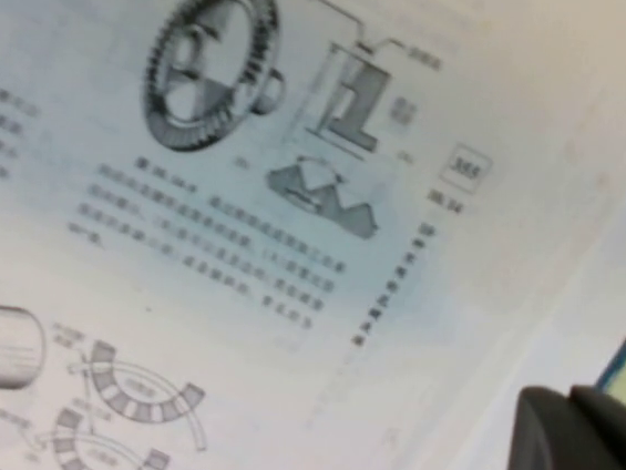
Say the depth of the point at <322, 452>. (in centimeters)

15.6 cm.

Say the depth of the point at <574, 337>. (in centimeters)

14.6 cm.

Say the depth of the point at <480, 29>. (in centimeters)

14.3 cm.

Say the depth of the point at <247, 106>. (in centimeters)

14.6 cm.

